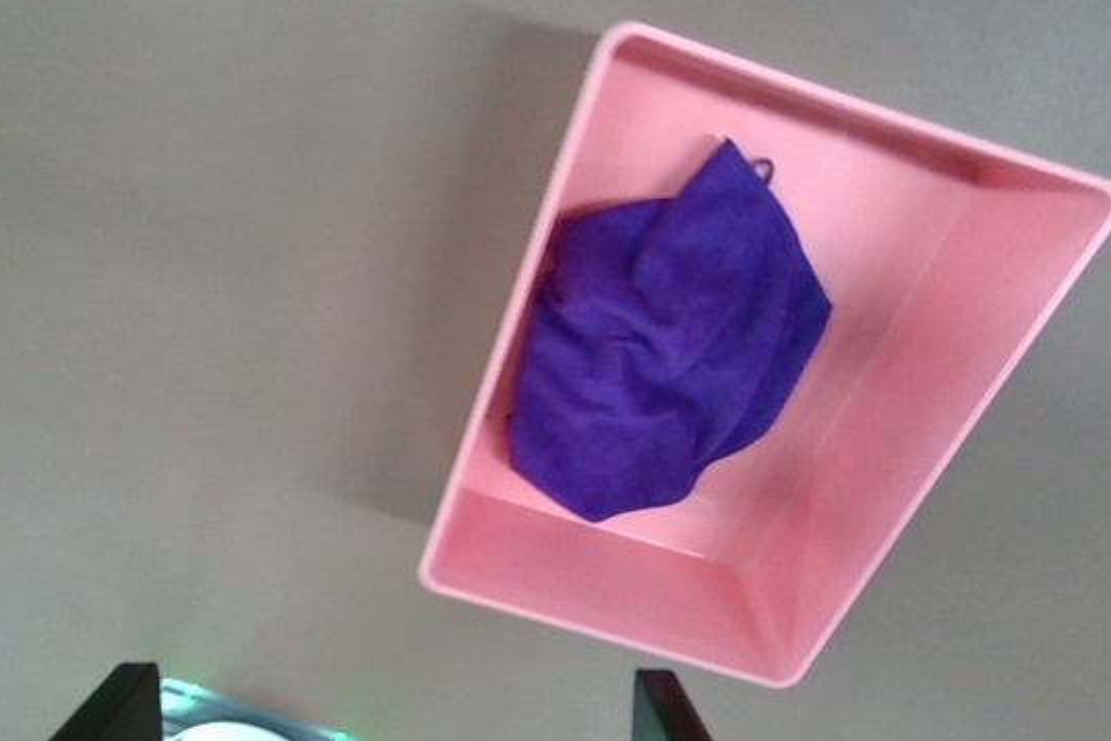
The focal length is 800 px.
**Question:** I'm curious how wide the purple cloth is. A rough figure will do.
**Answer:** 199 mm

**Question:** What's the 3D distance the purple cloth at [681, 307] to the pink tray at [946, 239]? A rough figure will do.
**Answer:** 156 mm

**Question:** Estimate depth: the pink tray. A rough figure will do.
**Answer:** 456 mm

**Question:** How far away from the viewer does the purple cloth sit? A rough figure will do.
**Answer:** 464 mm

